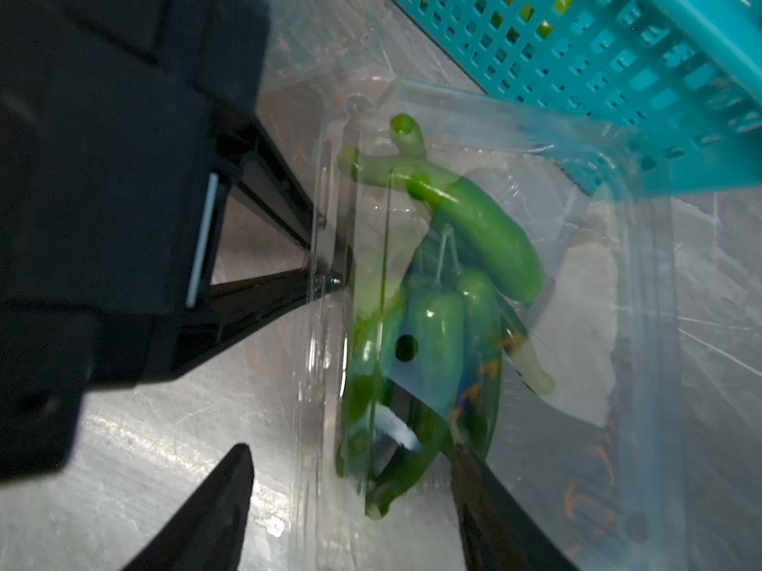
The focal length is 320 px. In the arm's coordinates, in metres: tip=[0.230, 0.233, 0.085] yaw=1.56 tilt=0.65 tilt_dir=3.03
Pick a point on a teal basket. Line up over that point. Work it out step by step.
Teal basket: pixel (701, 72)
Spot straight below the gripper: (341, 410)
Gap right in the picture ~ 0.123 m
Gap up in the picture ~ 0.122 m
Picture right, in the arm's axes = (cos(yaw), sin(yaw)) = (cos(1.56), sin(1.56)) = (0.011, 1.000)
Picture up, in the arm's axes = (-sin(yaw), cos(yaw)) = (-1.000, 0.011)
Move = gap right * picture right + gap up * picture up = 0.123 * (0.011, 1.000) + 0.122 * (-1.000, 0.011) = (-0.121, 0.124) m
New position = tip + move = (0.230, 0.233) + (-0.121, 0.124) = (0.109, 0.357) m
Distance to move = sqrt((-0.121)**2 + 0.124**2) = 0.173 m
Lined up before moving (within 0.02 m)? 0.173 >= 0.02, so no
